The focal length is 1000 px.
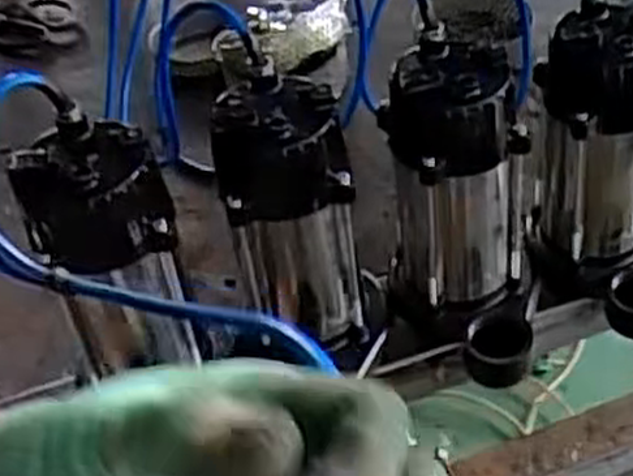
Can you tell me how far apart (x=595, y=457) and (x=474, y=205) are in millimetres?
208

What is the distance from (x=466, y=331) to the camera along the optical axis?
797 mm

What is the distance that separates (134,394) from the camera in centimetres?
29.4

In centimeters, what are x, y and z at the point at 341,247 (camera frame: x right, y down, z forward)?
(2.0, 0.7, 75.2)

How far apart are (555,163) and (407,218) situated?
0.128 meters

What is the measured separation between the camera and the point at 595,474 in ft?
2.411

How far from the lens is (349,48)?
3.477ft

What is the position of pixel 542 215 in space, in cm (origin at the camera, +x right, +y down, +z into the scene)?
(20.1, -2.0, 87.3)

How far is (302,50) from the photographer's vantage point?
1059 millimetres

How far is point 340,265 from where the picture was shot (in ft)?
2.521

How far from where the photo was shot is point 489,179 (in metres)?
0.719

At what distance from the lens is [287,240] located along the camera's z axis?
71.6 centimetres

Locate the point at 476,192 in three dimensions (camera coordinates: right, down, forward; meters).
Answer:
(0.117, -0.033, 0.727)

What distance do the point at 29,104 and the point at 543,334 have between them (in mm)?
587

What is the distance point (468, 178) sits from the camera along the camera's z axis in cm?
70.7

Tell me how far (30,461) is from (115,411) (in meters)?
0.031
